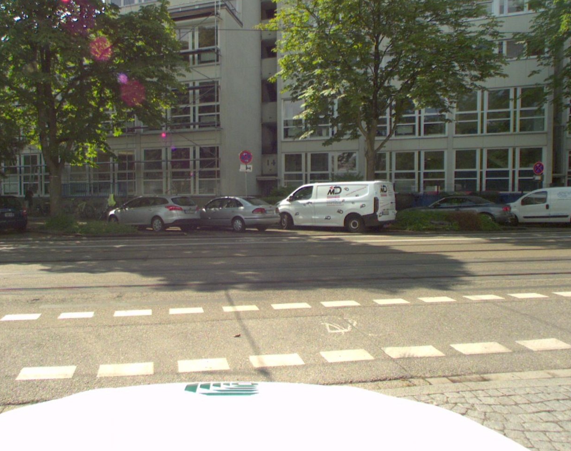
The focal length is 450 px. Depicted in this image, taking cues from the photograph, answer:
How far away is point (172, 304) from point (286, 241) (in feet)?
26.3

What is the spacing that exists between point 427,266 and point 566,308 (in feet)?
10.5

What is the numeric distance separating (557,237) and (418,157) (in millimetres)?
16719

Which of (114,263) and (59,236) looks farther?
(59,236)

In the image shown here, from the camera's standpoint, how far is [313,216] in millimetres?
18435

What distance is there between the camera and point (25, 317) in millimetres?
5286

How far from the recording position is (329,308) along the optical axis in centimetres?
618

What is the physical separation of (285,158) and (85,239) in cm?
1929

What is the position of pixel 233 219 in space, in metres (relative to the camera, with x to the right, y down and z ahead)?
(-2.20, -0.25, 17.97)

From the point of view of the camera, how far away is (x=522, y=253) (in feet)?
38.4

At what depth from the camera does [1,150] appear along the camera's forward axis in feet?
61.0

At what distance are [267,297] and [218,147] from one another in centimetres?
1992

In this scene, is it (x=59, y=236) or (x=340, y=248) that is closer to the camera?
(x=340, y=248)

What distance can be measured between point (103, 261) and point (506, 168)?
91.8ft

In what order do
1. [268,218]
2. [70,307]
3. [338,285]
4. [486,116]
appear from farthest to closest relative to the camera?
[486,116] → [268,218] → [338,285] → [70,307]

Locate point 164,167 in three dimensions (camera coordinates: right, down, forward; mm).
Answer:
(-7377, -3427, 26216)

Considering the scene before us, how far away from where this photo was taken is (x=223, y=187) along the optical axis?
25.5 metres

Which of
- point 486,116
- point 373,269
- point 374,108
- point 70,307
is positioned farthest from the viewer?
point 486,116

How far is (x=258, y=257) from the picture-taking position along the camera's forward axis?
10.5 metres

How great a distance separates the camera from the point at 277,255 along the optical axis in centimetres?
1083

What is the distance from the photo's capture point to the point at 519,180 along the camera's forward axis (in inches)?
1215

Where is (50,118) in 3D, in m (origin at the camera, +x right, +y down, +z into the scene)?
(-9.57, -4.28, 16.97)
